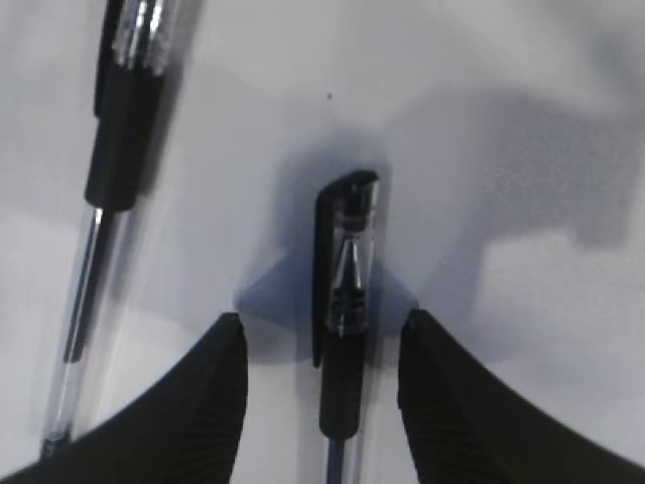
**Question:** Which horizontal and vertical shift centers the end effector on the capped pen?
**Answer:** 6 millimetres to the right, then 11 millimetres up

